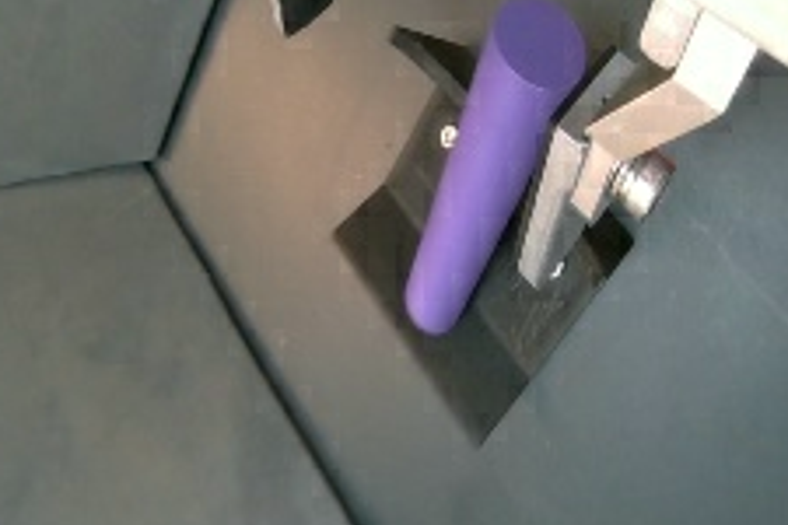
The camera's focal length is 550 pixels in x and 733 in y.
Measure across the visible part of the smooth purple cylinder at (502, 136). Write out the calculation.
Real span ~ 14.9 cm
Edges: (424, 331), (555, 6)
Span in the image = sqrt((555 - 424)**2 + (331 - 6)**2) = 350 px
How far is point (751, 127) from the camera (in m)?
0.239
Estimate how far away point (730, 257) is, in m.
0.247
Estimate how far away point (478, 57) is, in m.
0.302
